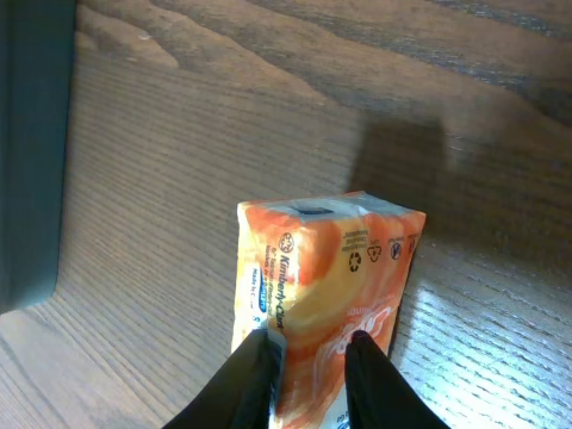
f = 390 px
the point at 431,322 or the point at 187,72 farther away:
the point at 187,72
viewer distance to the point at 441,391:
12 centimeters
the point at 560,261 z-depth:
10 centimeters
viewer distance to the point at 308,249:
8 centimeters
Euclidean distance the point at 308,249 to the point at 416,95:
6 centimeters
est. distance the point at 431,322 to the point at 187,72:
13 centimeters
